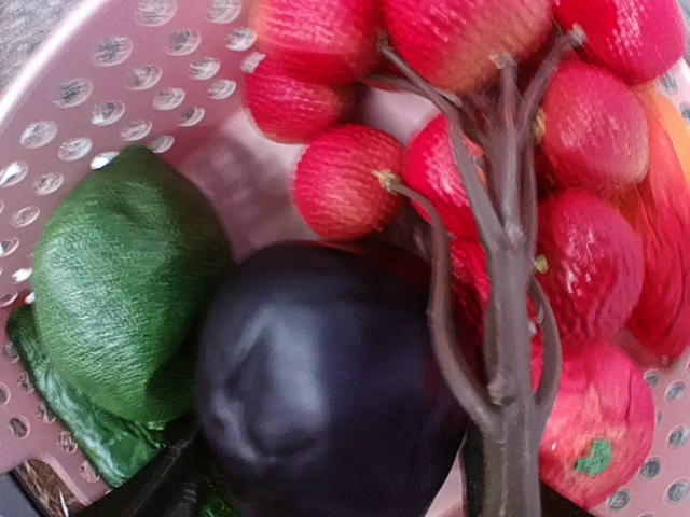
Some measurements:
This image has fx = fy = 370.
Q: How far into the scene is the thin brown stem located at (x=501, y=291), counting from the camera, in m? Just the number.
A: 0.052
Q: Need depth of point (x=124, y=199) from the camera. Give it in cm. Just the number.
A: 8.3
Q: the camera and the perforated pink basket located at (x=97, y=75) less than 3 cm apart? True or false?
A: false
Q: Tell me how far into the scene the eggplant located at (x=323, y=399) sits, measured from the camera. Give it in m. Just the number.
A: 0.069
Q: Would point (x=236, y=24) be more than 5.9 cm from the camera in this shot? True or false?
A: true
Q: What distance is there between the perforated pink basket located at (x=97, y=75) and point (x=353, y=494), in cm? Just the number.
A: 11.7
